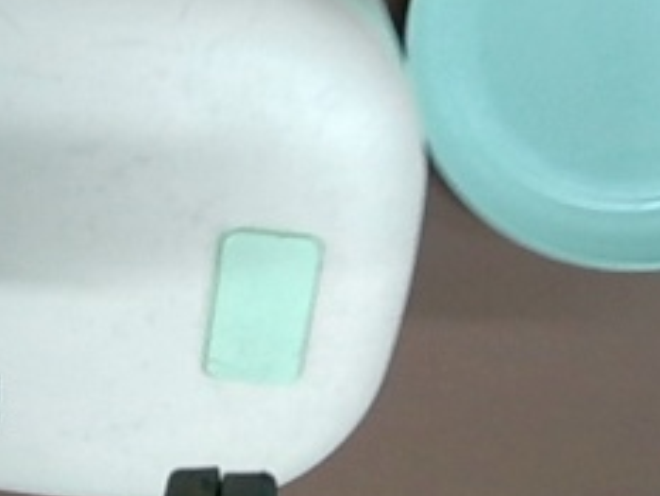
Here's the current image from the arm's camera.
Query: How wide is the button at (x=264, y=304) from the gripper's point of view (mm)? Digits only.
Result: 25
